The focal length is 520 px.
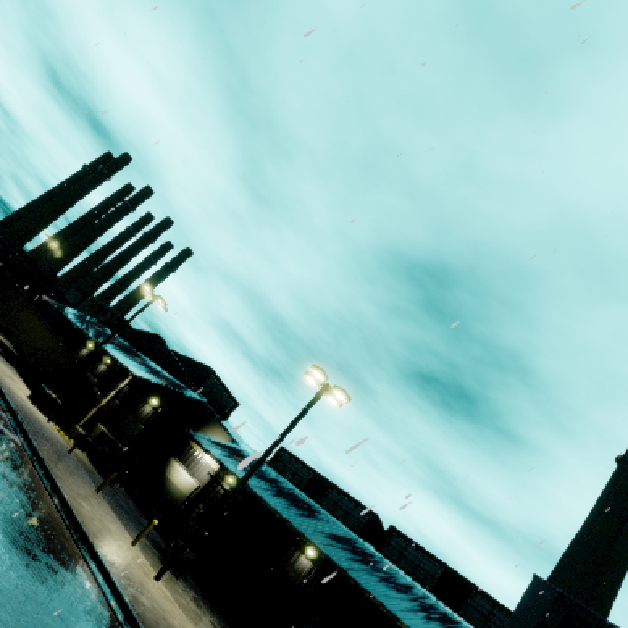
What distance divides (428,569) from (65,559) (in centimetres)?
2681

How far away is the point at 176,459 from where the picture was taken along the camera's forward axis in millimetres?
38494

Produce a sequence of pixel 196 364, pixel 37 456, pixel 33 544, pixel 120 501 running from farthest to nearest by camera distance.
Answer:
pixel 196 364
pixel 120 501
pixel 37 456
pixel 33 544

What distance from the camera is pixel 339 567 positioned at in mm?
26360

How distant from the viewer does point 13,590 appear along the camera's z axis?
9.04m

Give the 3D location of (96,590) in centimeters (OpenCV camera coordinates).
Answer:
(-558, 694, 1308)

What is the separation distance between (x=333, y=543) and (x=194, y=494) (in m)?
15.1

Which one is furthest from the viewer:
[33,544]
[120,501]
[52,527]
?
[120,501]

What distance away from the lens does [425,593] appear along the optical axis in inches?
1181

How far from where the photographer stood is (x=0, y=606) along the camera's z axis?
8187 mm

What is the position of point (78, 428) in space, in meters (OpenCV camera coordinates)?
(-15.07, 7.17, 32.07)

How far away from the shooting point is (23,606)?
29.1 feet

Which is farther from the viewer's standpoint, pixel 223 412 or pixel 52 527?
pixel 223 412

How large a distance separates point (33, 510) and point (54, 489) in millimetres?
3817

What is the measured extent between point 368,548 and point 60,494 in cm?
2139

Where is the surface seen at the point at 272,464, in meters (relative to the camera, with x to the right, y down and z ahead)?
(-3.79, 12.49, 44.20)

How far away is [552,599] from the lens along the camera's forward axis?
21198 millimetres

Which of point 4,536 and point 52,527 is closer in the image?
point 4,536

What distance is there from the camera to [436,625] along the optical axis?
25806 millimetres

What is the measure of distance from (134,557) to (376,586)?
42.8ft

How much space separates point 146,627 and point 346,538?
20.9m

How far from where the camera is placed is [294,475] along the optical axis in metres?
42.7

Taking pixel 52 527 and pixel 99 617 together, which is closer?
pixel 99 617
